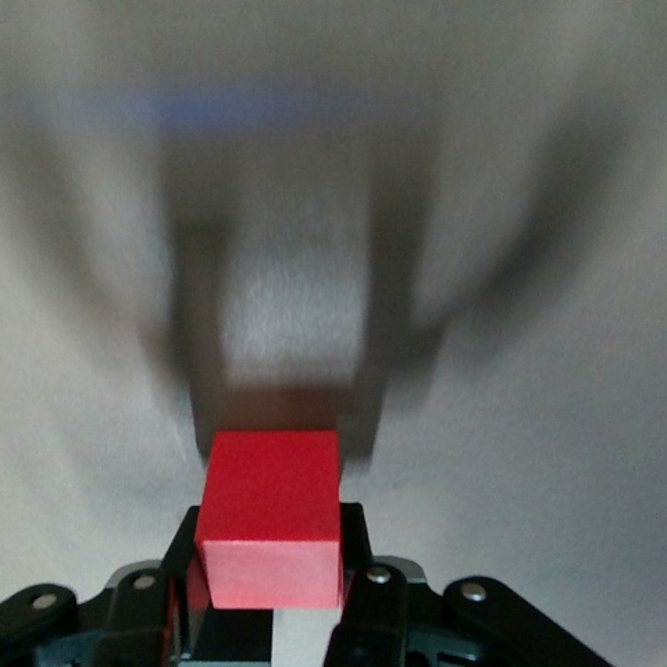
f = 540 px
<question>Check whether the width of the red cube seen at (268, 528) is under 2 cm. Reply YES or NO.</question>
<answer>NO.</answer>
